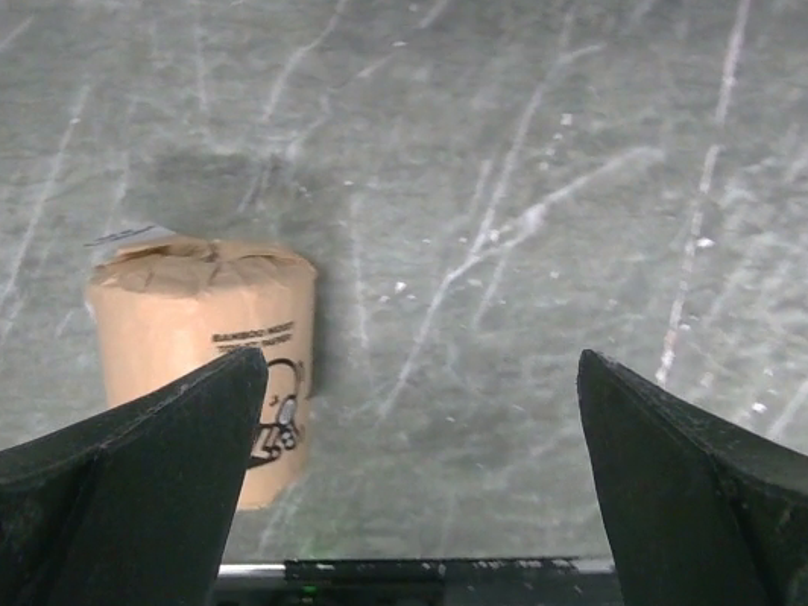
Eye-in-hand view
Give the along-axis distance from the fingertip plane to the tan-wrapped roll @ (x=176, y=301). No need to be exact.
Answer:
8 cm
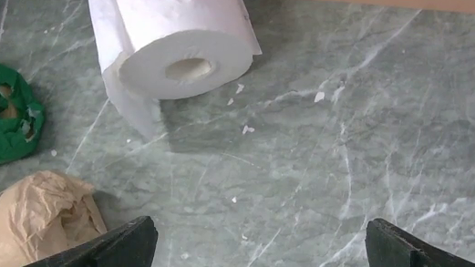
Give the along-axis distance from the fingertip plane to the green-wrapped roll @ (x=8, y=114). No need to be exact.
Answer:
20 cm
